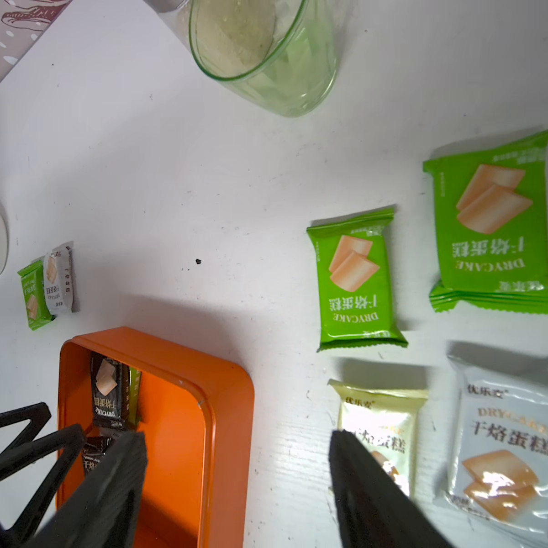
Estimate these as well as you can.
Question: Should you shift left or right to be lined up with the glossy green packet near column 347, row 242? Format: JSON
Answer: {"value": "right"}

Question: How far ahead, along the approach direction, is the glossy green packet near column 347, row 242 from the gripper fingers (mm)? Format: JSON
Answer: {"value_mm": 117}

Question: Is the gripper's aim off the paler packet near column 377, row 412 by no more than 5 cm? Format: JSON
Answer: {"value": false}

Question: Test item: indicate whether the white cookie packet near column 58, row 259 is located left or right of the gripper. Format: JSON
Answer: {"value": "left"}

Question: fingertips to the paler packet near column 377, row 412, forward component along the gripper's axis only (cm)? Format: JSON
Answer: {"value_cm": 6.8}

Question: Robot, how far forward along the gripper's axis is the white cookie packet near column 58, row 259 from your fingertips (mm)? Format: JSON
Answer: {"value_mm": 280}

